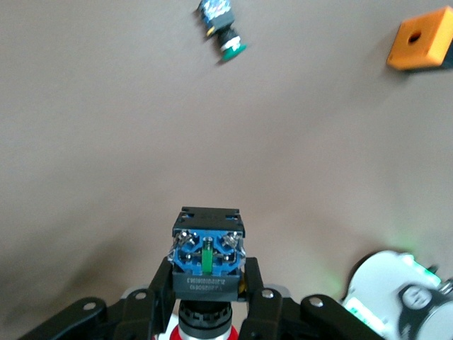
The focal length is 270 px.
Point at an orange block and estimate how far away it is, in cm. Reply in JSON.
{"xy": [422, 40], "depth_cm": 42.8}
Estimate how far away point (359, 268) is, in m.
0.57
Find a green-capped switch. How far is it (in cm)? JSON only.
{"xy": [221, 28], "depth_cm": 36.4}
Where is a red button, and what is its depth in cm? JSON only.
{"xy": [207, 265], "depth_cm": 13.3}
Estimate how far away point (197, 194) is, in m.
0.43
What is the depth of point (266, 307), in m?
0.11
